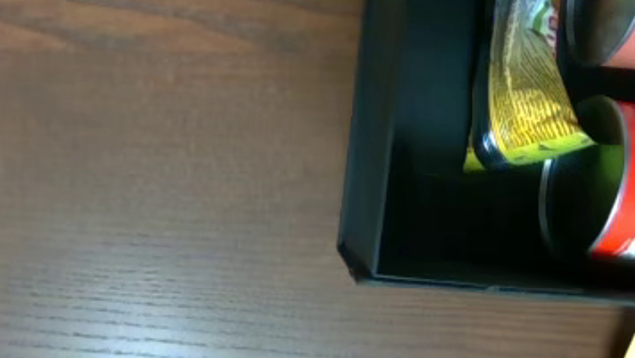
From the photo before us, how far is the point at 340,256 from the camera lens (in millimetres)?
278

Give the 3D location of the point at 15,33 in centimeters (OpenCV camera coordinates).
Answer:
(-14.1, -6.8, 27.0)

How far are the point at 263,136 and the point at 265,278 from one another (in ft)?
0.221

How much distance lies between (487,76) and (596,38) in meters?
0.047

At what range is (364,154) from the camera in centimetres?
24.3

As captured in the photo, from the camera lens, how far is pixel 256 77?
27.6 centimetres

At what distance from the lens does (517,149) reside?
0.247 meters

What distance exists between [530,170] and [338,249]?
98 mm

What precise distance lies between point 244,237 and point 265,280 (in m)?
0.023

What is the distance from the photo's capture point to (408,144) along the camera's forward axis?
0.277 metres

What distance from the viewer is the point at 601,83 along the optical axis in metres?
0.267

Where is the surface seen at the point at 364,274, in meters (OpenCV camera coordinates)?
(0.016, 0.034, 0.203)

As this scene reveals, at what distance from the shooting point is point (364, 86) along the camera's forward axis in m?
0.262

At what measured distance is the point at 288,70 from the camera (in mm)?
276

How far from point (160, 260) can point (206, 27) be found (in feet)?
0.367

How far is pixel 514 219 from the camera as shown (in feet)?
0.914

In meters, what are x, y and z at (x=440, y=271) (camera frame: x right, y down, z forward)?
(0.048, 0.036, 0.226)
